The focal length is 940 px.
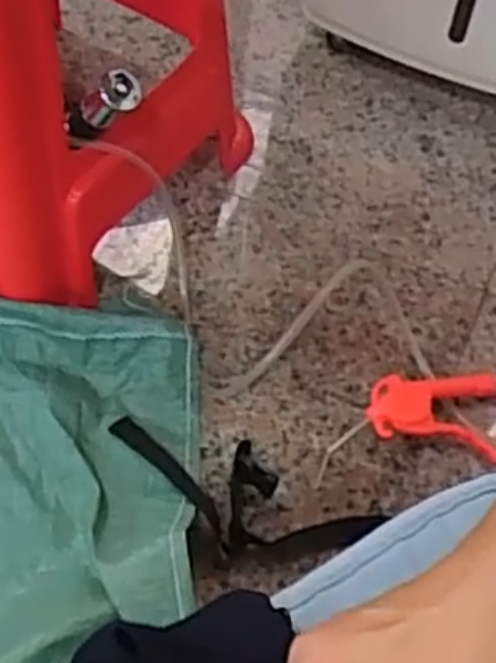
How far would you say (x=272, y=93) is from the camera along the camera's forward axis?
1.17 metres

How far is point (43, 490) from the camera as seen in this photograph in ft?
2.85

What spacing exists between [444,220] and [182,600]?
551 mm

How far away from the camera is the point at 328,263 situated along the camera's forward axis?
40.55 inches

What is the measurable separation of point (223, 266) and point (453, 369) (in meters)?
0.26

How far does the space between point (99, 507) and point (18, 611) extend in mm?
116

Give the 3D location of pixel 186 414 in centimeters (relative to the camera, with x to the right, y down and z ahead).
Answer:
(-5.9, 7.9, 90.7)

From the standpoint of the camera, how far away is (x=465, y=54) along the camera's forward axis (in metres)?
1.10

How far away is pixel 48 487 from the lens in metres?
0.87

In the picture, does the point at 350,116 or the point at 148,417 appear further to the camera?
the point at 350,116

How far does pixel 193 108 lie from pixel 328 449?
389 mm

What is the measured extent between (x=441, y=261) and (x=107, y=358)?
387 mm

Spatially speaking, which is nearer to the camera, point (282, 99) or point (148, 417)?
point (148, 417)

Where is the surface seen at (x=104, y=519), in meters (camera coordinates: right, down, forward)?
(-0.127, 0.164, 0.829)

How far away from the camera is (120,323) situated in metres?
0.90

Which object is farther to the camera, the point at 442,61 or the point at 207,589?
the point at 442,61

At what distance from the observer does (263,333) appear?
984mm

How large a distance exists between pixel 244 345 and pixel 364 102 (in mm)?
398

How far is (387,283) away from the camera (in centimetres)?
102.6

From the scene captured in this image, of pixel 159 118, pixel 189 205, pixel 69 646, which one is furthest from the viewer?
pixel 189 205

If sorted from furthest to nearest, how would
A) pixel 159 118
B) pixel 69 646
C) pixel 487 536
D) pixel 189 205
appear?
pixel 189 205 → pixel 159 118 → pixel 69 646 → pixel 487 536

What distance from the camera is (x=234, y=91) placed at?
1.12 metres

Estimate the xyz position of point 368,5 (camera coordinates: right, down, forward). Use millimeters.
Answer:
(129, -352, 1009)
